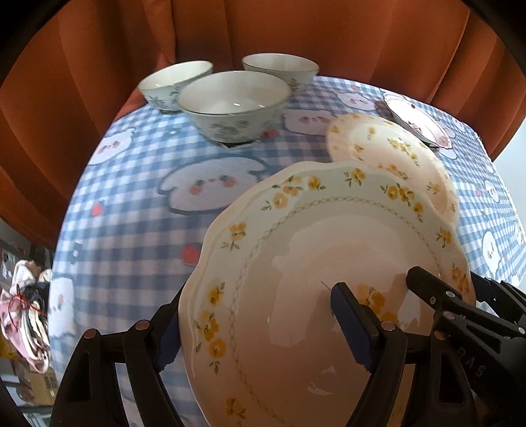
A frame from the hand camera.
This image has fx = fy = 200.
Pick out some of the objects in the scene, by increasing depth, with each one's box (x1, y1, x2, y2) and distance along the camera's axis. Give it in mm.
- white floral bowl: [137, 61, 213, 112], 202 mm
- white floral bowl: [242, 53, 319, 92], 224 mm
- white floral bowl: [179, 71, 291, 144], 230 mm

